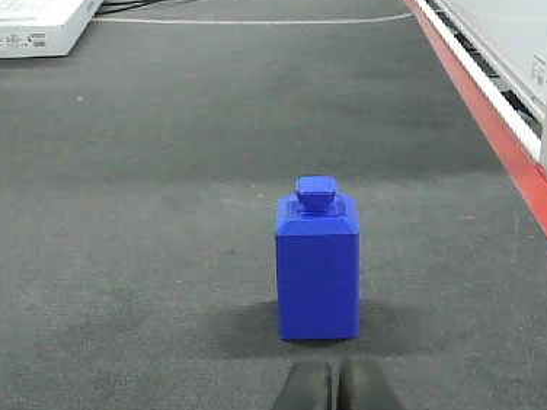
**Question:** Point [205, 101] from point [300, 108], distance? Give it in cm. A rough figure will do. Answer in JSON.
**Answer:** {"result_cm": 11}

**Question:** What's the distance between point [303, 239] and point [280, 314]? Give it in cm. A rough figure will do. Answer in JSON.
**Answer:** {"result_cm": 5}

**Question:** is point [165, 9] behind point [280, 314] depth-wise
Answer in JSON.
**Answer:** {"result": true}

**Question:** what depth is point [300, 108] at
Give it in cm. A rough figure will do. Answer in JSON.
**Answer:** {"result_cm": 82}

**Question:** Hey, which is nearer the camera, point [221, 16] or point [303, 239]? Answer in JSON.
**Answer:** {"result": "point [303, 239]"}

